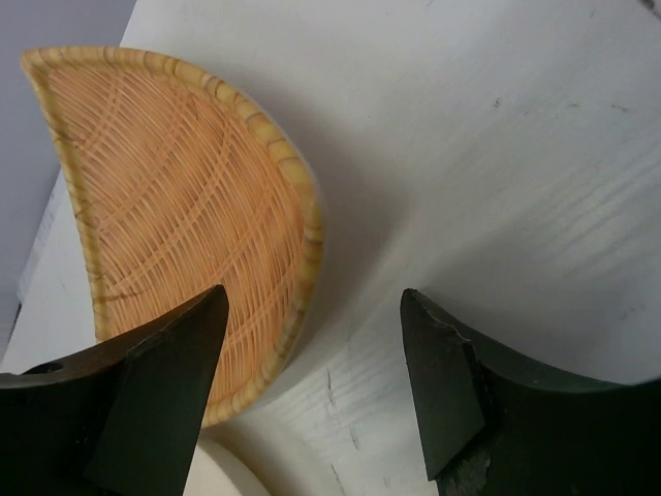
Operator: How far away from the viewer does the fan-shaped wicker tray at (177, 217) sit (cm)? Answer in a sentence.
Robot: The camera sees the fan-shaped wicker tray at (177, 217) at a depth of 23.5 centimetres.
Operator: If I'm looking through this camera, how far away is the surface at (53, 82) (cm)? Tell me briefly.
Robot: The depth of the surface at (53, 82) is 23.0 centimetres.
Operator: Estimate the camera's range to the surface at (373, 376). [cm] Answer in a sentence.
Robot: The range from the camera to the surface at (373, 376) is 16.9 centimetres.
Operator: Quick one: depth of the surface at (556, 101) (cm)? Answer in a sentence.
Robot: From the lens, the surface at (556, 101) is about 12.1 centimetres away.
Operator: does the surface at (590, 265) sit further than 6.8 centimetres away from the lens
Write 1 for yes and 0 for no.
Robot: 1
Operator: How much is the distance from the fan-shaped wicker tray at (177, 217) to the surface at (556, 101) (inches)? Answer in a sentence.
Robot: The surface at (556, 101) lies at a distance from the fan-shaped wicker tray at (177, 217) of about 7.7 inches.
